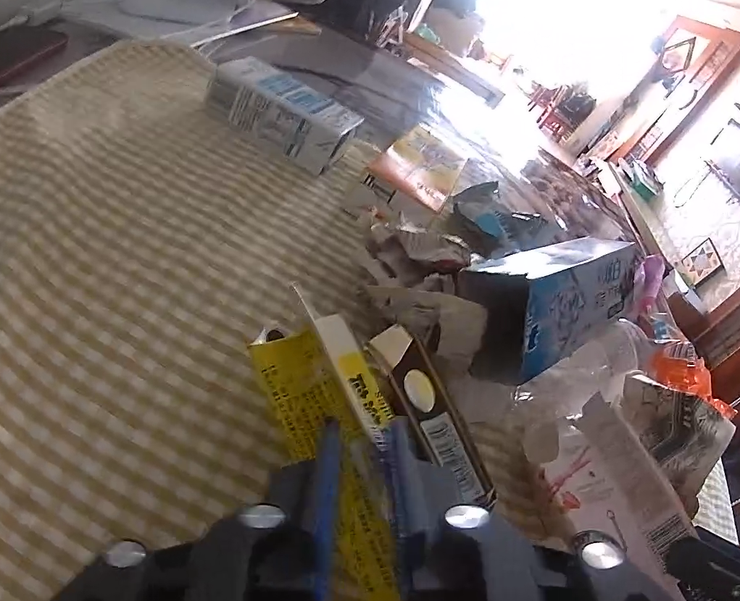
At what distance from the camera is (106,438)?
143 mm

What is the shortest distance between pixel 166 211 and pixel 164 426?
12.6cm

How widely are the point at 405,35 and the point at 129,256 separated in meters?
2.01

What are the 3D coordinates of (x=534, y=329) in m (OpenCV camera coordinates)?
(0.074, 0.012, 0.192)

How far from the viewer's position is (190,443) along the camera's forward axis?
0.525ft

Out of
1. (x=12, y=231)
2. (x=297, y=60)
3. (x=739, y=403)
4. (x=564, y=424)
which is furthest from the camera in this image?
(x=739, y=403)

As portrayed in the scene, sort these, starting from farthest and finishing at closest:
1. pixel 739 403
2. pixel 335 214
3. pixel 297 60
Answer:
pixel 739 403 > pixel 297 60 > pixel 335 214

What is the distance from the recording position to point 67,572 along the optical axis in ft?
0.34

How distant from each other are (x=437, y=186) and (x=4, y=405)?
296 mm

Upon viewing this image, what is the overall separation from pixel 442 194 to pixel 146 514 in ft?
0.89

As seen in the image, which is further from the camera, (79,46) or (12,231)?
(79,46)

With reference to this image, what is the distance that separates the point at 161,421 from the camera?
15.9 centimetres

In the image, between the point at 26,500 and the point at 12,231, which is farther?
the point at 12,231

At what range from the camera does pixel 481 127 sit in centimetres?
62.6

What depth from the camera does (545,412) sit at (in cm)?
22.4

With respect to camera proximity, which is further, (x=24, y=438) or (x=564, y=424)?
(x=564, y=424)

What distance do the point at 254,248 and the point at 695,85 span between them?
15.060 ft

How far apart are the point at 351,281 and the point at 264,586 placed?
0.693 feet

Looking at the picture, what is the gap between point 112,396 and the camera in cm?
15.4

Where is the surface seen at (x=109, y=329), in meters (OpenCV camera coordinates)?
(-0.113, 0.012, 0.171)

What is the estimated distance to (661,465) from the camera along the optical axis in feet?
0.62

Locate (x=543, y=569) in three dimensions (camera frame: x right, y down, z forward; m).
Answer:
(0.032, 0.048, 0.065)

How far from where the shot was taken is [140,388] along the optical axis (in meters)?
0.16
